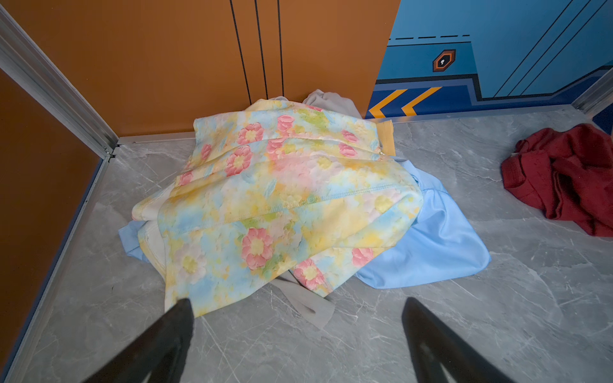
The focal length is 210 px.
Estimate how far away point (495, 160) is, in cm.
45.4
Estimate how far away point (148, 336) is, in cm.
7.0
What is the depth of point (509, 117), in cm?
52.0
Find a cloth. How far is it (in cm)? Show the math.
Location: (288, 194)
Edges: (162, 238), (399, 165)
Span in pixels = √((399 - 162)² + (238 - 165)²) = 248 px
Actual span ≈ 34.6 cm
Distance from the camera = focal length · actual span / span in pixels = 210 · 34.6 / 248 = 29.3 cm
